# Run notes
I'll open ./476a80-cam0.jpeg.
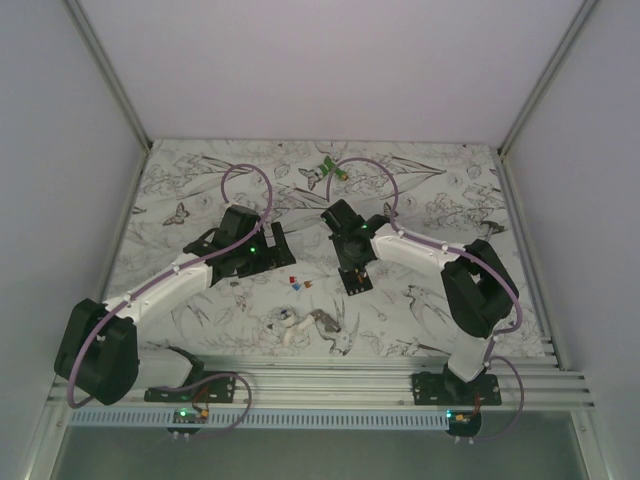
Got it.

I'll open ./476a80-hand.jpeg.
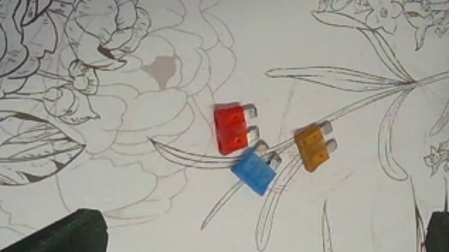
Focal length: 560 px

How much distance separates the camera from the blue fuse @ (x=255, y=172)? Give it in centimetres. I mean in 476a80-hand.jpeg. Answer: 24.3
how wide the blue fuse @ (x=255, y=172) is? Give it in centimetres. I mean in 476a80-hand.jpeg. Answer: 1.8
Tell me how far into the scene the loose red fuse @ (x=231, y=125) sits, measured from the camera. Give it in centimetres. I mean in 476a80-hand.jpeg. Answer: 23.0
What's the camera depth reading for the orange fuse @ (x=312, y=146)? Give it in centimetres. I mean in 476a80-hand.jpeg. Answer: 25.2
